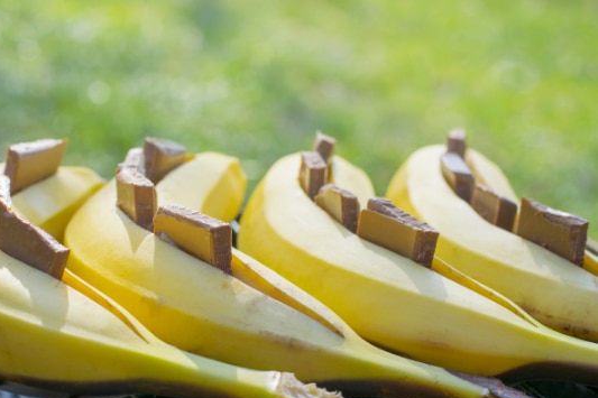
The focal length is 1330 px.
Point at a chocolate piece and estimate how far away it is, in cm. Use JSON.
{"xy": [397, 231], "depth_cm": 41.7}
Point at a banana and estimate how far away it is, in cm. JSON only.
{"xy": [264, 313], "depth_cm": 38.8}
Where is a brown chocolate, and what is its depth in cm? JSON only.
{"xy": [25, 241], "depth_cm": 39.5}
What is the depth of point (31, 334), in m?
0.376
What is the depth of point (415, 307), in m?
0.400
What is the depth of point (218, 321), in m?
0.387
